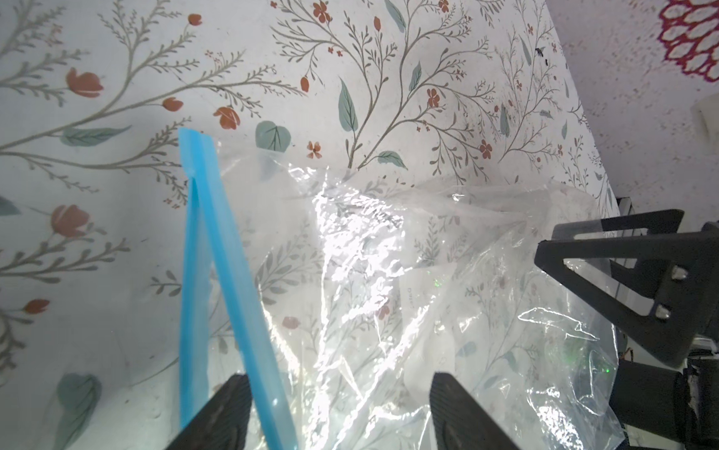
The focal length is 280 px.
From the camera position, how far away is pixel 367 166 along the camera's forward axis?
0.190 m

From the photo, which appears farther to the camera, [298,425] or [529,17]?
[529,17]

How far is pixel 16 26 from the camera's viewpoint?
0.098 meters

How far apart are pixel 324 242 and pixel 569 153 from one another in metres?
0.382

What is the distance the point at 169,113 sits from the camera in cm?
12.5

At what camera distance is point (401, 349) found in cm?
18.9

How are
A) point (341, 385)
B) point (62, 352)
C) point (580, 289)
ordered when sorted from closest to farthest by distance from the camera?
point (62, 352), point (341, 385), point (580, 289)

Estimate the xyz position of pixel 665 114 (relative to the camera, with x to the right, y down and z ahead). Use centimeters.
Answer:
(43.3, -14.7, 43.2)

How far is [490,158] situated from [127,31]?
27.8 cm

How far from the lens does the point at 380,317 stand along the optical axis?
0.597 feet

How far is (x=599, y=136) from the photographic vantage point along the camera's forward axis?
1.596ft

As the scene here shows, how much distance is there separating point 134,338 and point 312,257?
8.7 centimetres

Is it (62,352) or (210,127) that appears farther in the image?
(210,127)

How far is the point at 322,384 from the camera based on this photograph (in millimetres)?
155

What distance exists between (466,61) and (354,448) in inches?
12.00

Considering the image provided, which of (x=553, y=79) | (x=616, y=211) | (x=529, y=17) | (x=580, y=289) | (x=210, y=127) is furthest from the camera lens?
(x=616, y=211)

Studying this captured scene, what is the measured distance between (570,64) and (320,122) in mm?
482

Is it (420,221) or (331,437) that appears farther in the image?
(420,221)

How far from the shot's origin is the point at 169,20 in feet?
0.423

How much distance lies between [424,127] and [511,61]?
0.178 m

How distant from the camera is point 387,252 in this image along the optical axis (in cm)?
19.2

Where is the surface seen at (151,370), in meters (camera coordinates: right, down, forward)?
(-0.088, 0.058, 0.111)

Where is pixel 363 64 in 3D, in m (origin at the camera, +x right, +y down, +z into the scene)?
(0.002, -0.105, 0.197)
